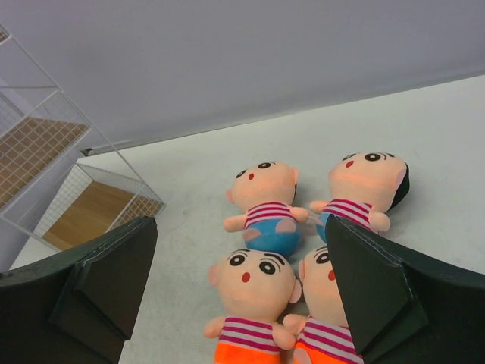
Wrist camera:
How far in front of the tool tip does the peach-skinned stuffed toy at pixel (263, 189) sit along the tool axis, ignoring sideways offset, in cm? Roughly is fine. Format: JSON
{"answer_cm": 22}
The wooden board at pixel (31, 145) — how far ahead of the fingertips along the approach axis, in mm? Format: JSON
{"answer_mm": 244}
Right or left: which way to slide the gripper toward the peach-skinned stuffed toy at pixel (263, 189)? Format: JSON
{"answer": "right"}
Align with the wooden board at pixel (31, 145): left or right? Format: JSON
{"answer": "left"}
